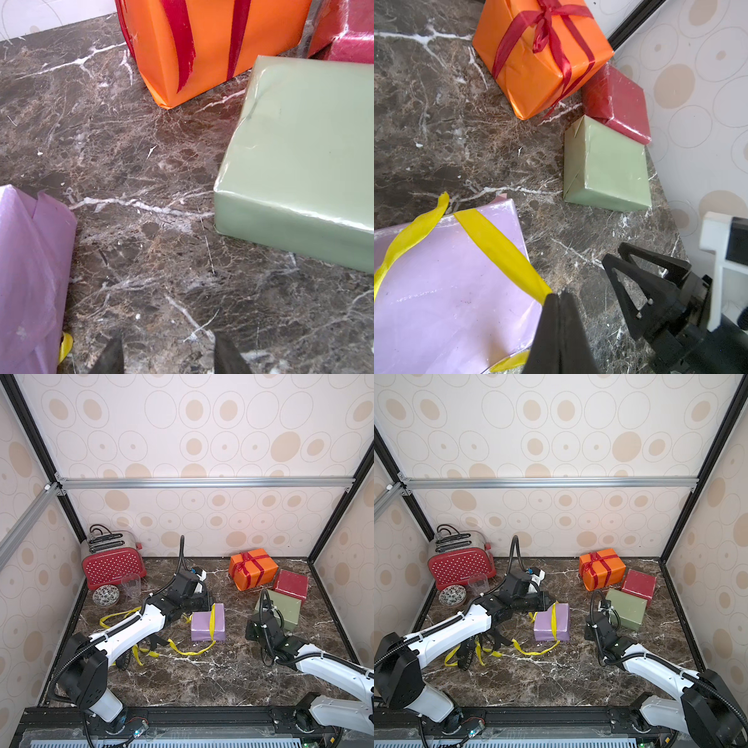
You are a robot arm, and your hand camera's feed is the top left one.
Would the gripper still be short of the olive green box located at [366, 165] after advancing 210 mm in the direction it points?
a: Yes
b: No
b
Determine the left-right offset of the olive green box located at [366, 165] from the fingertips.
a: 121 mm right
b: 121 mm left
a
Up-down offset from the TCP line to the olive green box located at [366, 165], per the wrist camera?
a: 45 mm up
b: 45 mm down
a
